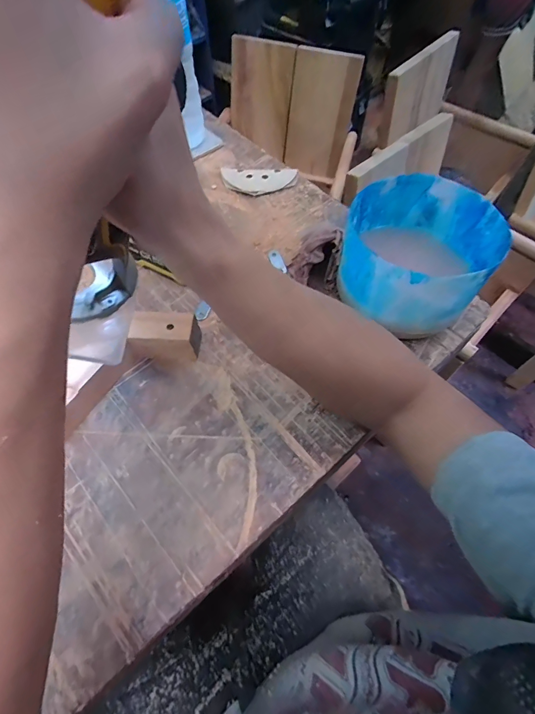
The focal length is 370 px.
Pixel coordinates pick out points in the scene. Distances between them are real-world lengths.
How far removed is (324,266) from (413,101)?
1.128 m

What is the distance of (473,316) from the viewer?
46.3 cm

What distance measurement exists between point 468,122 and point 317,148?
768 mm

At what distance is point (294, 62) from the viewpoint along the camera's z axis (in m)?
1.172

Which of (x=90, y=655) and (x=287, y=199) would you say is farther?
(x=287, y=199)

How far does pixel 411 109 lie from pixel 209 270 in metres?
1.353

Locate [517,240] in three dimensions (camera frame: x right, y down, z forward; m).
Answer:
(0.705, -0.327, 1.045)

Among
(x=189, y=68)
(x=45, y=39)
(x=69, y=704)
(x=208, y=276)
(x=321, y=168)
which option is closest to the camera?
(x=45, y=39)

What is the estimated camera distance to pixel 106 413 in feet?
1.293

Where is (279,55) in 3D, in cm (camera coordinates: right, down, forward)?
(3.7, -95.0, 117.0)

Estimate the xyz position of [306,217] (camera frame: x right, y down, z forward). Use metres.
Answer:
(0.058, -0.206, 0.547)

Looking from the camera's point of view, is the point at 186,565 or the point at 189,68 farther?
the point at 189,68

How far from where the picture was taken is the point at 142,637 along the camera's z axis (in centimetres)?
29.8

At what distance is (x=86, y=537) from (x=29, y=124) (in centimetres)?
33.4

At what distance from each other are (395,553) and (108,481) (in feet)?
3.429

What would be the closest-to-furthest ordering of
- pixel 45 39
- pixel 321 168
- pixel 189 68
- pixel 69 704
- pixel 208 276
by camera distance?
pixel 45 39 < pixel 208 276 < pixel 69 704 < pixel 189 68 < pixel 321 168

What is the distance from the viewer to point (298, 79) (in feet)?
3.947

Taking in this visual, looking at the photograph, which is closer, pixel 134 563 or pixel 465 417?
pixel 465 417

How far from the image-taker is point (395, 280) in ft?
1.142

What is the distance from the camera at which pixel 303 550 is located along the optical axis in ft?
1.893

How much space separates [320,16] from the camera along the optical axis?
149.6 centimetres

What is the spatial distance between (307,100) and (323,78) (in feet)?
0.266

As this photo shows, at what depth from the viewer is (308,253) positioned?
0.423m
